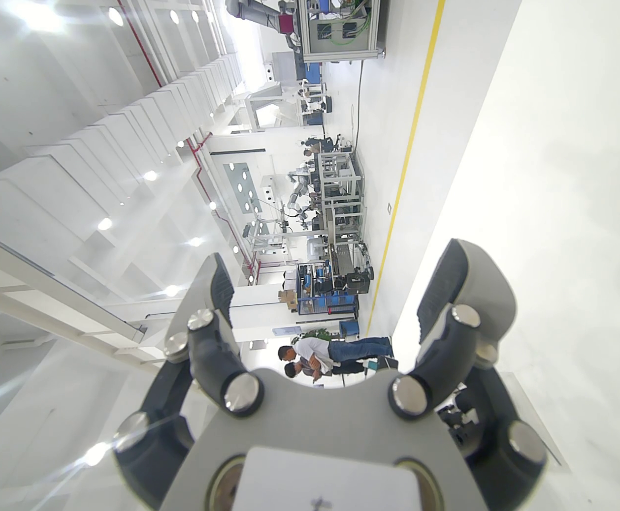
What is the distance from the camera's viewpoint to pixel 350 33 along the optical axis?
205.9 cm

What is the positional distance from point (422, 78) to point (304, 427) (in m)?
2.195

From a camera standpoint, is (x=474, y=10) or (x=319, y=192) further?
(x=319, y=192)

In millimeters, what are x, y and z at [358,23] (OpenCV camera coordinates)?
(494, -2341, 1993)

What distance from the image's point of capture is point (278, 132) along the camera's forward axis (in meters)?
5.349

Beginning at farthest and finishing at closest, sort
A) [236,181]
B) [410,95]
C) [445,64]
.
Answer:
[236,181]
[410,95]
[445,64]

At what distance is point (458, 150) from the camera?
122.5cm

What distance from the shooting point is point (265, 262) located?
6334 mm

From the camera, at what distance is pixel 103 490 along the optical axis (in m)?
3.716

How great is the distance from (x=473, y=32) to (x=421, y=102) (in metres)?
0.585

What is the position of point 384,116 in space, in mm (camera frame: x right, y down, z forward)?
(886, -1647, 2393)

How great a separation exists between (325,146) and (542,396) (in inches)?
203.82

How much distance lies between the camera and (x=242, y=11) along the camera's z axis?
7.179 feet

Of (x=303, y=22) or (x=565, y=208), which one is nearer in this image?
(x=565, y=208)

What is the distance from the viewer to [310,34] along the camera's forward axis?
2.080 meters

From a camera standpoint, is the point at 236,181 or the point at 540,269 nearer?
the point at 540,269

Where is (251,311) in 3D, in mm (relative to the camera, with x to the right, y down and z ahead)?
(-1275, 1229, 5152)

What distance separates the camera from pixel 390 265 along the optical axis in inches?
111.21

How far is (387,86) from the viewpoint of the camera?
85.78 inches

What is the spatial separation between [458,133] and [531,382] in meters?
1.472

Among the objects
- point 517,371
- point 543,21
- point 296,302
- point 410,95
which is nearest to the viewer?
point 543,21

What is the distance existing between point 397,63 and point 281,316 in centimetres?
468.9

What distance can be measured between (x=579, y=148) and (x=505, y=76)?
5.24 inches
